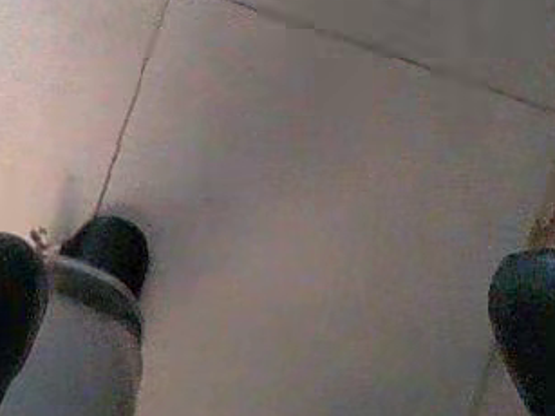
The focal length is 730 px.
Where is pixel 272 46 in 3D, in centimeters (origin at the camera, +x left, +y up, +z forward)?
(0.5, 12.7, 57.7)

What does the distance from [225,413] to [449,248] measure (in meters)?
0.23

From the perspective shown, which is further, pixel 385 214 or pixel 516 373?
pixel 385 214

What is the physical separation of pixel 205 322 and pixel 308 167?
15.0 centimetres

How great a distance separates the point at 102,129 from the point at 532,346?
0.50 meters

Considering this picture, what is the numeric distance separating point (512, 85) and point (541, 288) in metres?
0.55

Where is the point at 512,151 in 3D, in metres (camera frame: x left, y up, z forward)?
(-0.189, 0.046, 0.614)

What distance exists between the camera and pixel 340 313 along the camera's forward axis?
1.987 ft

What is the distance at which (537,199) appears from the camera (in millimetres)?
622

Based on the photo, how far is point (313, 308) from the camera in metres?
0.60

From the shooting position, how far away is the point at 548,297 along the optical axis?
9.3 cm

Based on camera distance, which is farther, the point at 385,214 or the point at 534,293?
the point at 385,214

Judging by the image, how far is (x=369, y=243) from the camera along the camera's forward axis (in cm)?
60.4

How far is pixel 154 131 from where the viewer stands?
1.867ft

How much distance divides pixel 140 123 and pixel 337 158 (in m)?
0.16

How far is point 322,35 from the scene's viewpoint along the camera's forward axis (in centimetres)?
58.2

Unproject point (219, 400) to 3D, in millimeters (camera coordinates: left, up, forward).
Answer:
(48, -157, 596)

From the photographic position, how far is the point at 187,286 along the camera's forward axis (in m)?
0.58

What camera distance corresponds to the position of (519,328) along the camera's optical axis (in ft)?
0.33

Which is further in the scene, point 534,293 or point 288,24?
point 288,24

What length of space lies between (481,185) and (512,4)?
0.14 metres
